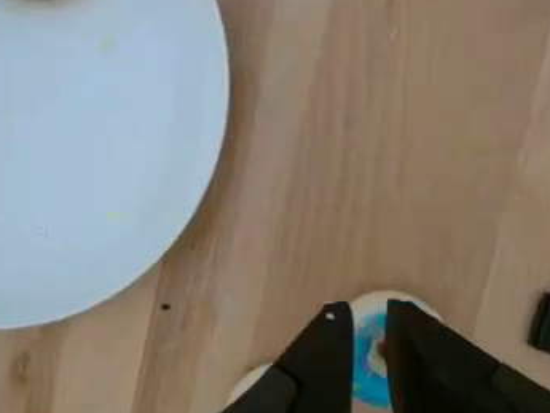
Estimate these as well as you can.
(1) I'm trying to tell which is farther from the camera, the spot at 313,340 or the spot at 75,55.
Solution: the spot at 75,55
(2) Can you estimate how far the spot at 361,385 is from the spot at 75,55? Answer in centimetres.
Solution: ~19.1 cm
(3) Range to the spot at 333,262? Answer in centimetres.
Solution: ~23.5 cm
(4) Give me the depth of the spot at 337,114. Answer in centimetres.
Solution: ~23.0 cm
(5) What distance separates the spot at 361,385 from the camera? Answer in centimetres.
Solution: ~22.8 cm
